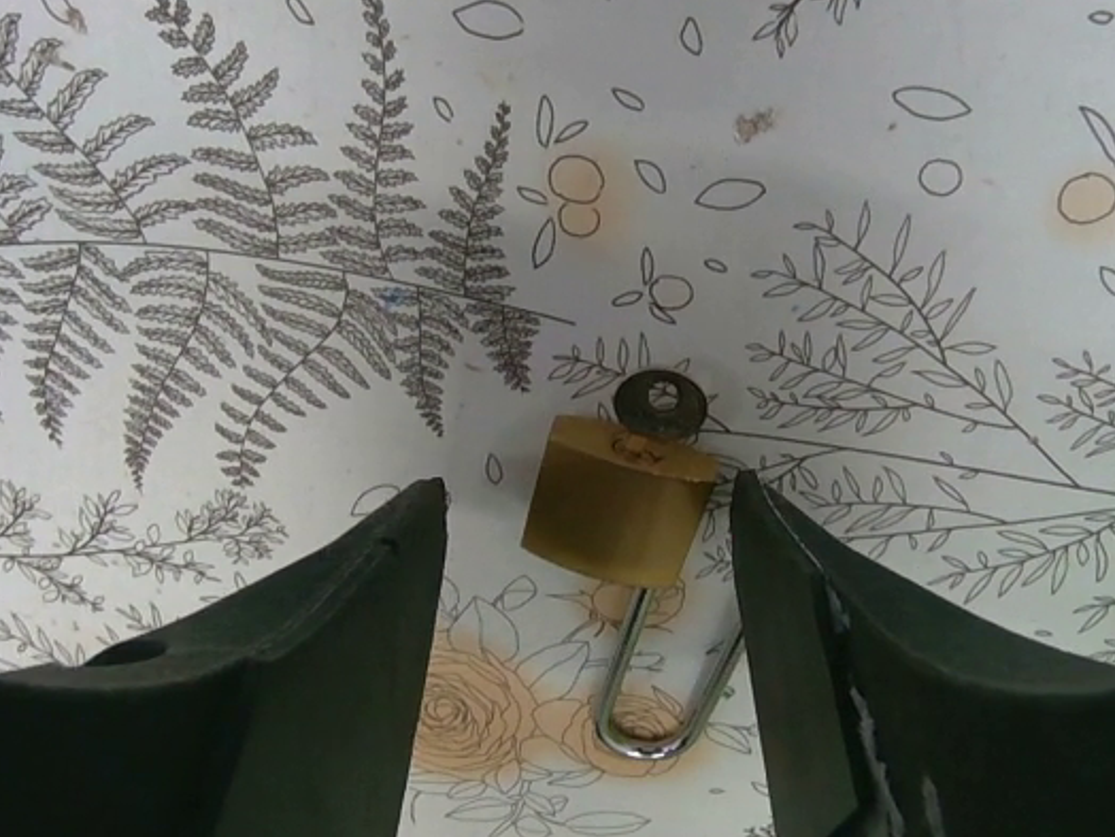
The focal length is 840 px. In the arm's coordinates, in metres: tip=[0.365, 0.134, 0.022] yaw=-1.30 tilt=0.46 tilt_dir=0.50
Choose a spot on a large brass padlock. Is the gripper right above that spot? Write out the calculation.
Large brass padlock: at (622, 488)
Going straight down, the gripper lands at: (588, 498)
Gap right in the image ≈ 0.007 m
Gap up in the image ≈ 0.005 m
Image right, in the arm's axes = (cos(yaw), sin(yaw)) = (cos(-1.30), sin(-1.30)) = (0.267, -0.964)
Image up, in the arm's axes = (-sin(yaw), cos(yaw)) = (0.964, 0.267)
Move = gap right · image right + gap up · image up = 0.007 · (0.267, -0.964) + 0.005 · (0.964, 0.267) = (0.007, -0.005) m
Target = tip + move = (0.365, 0.134) + (0.007, -0.005) = (0.372, 0.129) m
Length of the move = √(0.007² + (-0.005)²) = 0.009 m
Lined up (within 0.02 m)? 0.009 < 0.02, so yes
